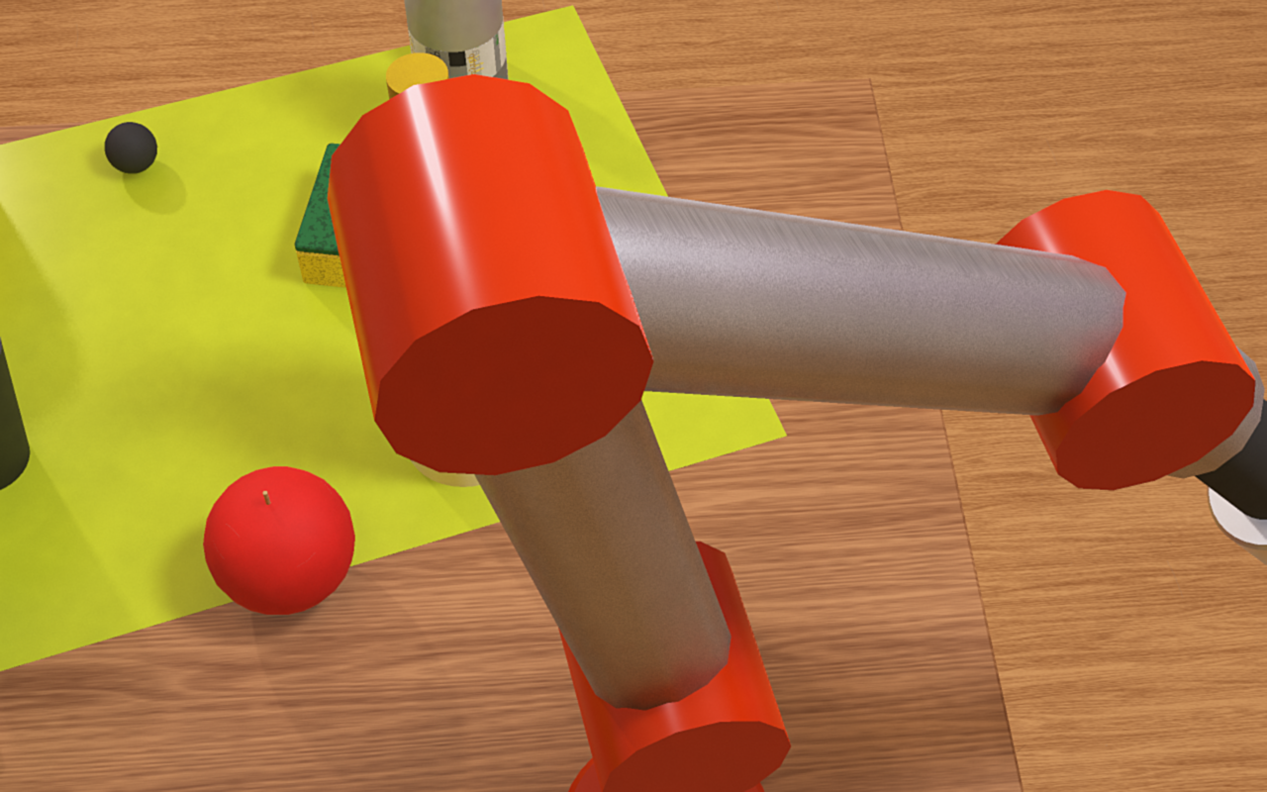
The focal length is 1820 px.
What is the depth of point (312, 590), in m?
1.005
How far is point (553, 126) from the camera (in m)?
0.559
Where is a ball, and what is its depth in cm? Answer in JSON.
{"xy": [131, 148], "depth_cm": 122.5}
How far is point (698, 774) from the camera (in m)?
0.782
